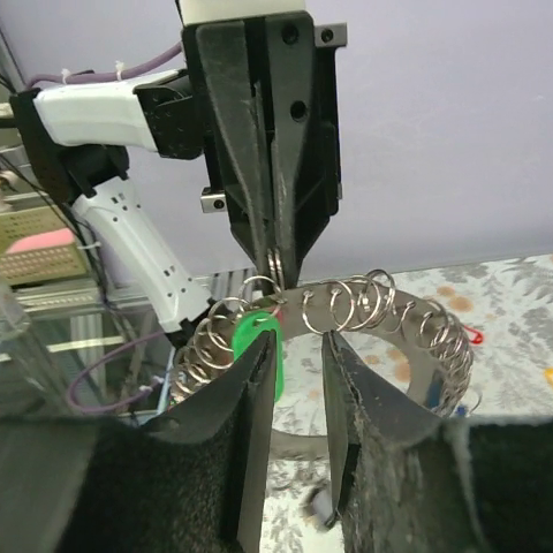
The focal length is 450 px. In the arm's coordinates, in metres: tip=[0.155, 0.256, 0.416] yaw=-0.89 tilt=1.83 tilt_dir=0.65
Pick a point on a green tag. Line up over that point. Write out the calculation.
Green tag: at (256, 322)
Where the gripper would land: below the picture
Gap right in the picture ~ -0.019 m
Gap up in the picture ~ 0.022 m
Picture right, in the arm's axes = (cos(yaw), sin(yaw)) = (cos(-0.89), sin(-0.89)) = (0.629, -0.777)
Picture up, in the arm's axes = (-sin(yaw), cos(yaw)) = (0.777, 0.629)
Move = gap right * picture right + gap up * picture up = -0.019 * (0.629, -0.777) + 0.022 * (0.777, 0.629) = (0.005, 0.029) m
New position = tip + move = (0.155, 0.256) + (0.005, 0.029) = (0.160, 0.285) m
Distance to move = sqrt(0.005**2 + 0.029**2) = 0.029 m
Lined up before moving (within 0.02 m)? 0.029 >= 0.02, so no
